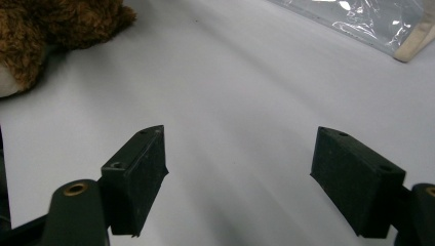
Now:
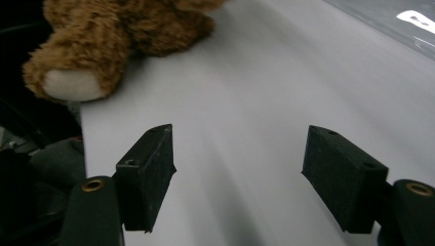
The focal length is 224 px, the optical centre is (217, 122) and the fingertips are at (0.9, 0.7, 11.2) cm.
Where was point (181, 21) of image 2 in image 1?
[95, 10]
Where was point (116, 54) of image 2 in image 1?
[28, 45]
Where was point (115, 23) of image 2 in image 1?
[21, 14]
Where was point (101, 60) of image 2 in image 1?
[9, 51]
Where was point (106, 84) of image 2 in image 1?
[21, 76]
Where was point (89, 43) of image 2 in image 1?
out of view
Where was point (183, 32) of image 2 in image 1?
[100, 21]
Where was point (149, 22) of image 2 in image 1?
[61, 12]
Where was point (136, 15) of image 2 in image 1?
[46, 6]
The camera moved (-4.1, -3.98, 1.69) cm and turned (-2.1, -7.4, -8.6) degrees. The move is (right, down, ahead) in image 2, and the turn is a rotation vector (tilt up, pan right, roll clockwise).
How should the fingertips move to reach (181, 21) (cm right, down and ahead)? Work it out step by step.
Match in image 1: (95, 10)
Lens distortion: small
Corrected for the turn = (95, 10) rotated by (2.1, 7.4, 8.6) degrees = (146, -8)
Disparity in x = 146 - 181 = -35 px
Pixels from centre = 146 - 217 = -71 px
Depth = (focal length * move right - pixels from centre * move ahead) / disparity = (224 * (-4.1) - (-71) * 1.69) / (-35) = (-918.4 - (-119.99)) / (-35) = -798.41 / (-35) = 22.8 cm
Right of the camera ~ -3.7 cm
Down from the camera ~ -10.5 cm
Offset = (right, down, depth) - fingertips = (-3.7, -10.5, 22.8) - (0.9, 0.7, 11.2) = (-4.6, -11.2, 11.6) cm
Between the fingers? no
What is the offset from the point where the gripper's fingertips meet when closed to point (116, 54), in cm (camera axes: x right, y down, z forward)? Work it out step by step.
Match in image 1: (28, 45)
Lens distortion: small
Corrected for the turn = (28, 45) rotated by (2.1, 7.4, 8.6) degrees = (83, 20)
Disparity in y = 20 - 54 = -34 px
Pixels from centre = 20 - 122 = -102 px
Depth = (focal length * move down - pixels from centre * move ahead) / disparity = (224 * (-3.98) - (-102) * 1.69) / (-34) = (-891.52 - (-172.38)) / (-34) = -719.14 / (-34) = 21.2 cm
Right of the camera = (x - centre x) * depth / focal length = (116 - 217) * 21.2 / 224 = -9.6 cm
Down from the camera = (y - centre y) * depth / focal length = (54 - 122) * 21.2 / 224 = -6.4 cm
Offset = (right, down, depth) - fingertips = (-9.6, -6.4, 21.2) - (0.9, 0.7, 11.2) = (-10.5, -7.1, 10.0) cm
Between the fingers? no
